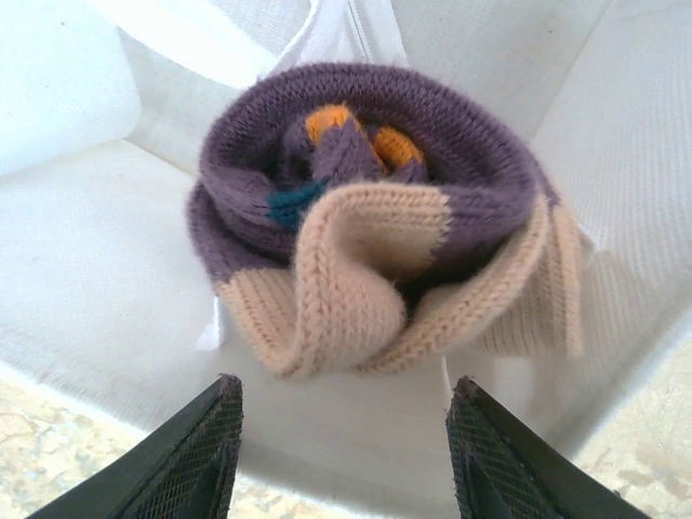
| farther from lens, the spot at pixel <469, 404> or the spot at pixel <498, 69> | The spot at pixel <498, 69>. |
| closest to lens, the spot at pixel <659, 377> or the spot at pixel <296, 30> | The spot at pixel <296, 30>. |
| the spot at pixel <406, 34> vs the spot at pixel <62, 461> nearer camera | The spot at pixel <406, 34>. |
